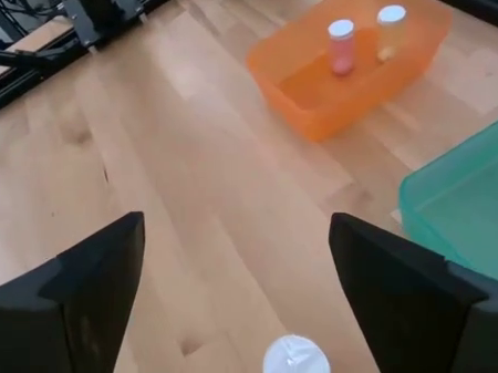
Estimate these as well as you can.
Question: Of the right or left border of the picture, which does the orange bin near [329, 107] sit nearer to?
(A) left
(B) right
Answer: B

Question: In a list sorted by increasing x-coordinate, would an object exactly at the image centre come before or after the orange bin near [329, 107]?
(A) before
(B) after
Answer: A

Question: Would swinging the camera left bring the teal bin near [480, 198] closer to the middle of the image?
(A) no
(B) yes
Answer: A

